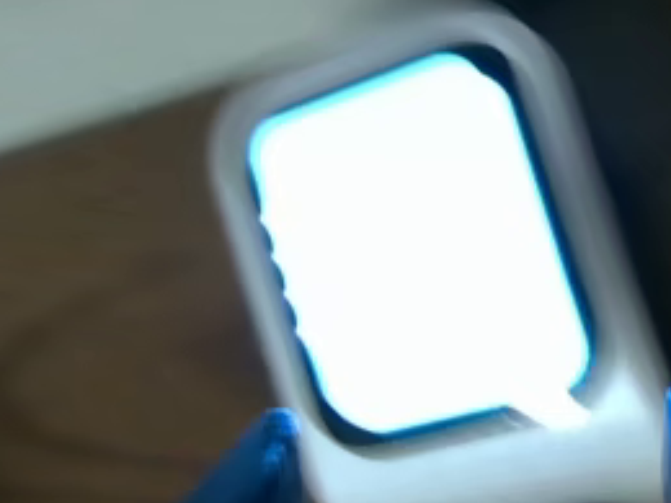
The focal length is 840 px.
Prompt: Which is at less depth: the spot at <207, 117> or the spot at <367, 228>?
Response: the spot at <367, 228>

Prompt: In terms of depth, which comes first from the camera: the spot at <651, 297> or the spot at <117, 473>?
Response: the spot at <651, 297>

Prompt: Need depth of the spot at <455, 434> from the camera.
Response: 189 mm

Prompt: Compared with the spot at <651, 372>, is the spot at <9, 220> farther from the camera?
Response: yes

